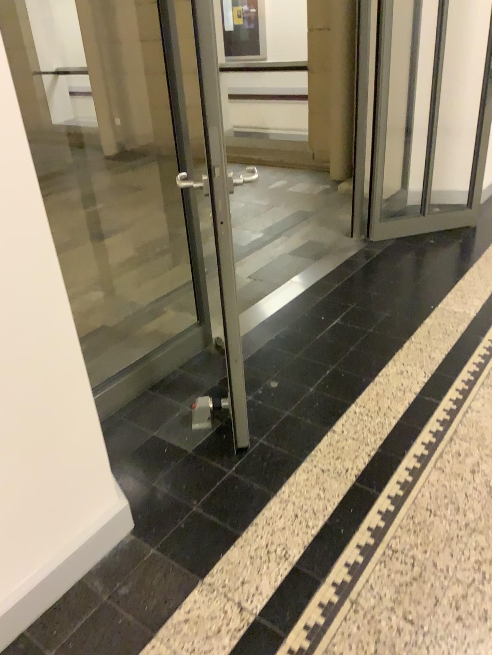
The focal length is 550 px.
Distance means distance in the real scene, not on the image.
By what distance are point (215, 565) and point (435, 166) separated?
369 cm

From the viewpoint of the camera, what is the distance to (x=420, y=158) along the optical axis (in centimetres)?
433

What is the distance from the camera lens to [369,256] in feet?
12.3

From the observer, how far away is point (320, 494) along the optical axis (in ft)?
6.31

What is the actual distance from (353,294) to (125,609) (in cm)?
219

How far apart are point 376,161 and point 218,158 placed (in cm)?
235

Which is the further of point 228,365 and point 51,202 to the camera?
point 228,365

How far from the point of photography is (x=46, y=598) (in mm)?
1599

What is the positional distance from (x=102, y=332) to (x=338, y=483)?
5.38 feet

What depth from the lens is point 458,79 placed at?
4.04m

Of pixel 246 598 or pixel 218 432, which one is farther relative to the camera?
pixel 218 432

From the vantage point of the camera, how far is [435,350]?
267 centimetres

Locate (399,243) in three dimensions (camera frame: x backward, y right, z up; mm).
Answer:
(-3895, 1106, 553)

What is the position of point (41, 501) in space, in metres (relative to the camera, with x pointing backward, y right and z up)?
(-1.51, -0.56, -0.50)

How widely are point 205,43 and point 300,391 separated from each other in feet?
4.92

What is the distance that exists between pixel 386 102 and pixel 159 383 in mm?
2872

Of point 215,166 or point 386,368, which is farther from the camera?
point 386,368

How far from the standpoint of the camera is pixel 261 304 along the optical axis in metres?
3.20

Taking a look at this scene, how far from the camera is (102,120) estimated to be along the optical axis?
1998 mm

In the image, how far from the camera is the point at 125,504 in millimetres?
1866

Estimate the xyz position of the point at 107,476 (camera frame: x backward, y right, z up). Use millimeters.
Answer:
(-1717, -432, -490)

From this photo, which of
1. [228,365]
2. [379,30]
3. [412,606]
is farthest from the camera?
[379,30]

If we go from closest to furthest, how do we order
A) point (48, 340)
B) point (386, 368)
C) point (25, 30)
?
1. point (48, 340)
2. point (25, 30)
3. point (386, 368)
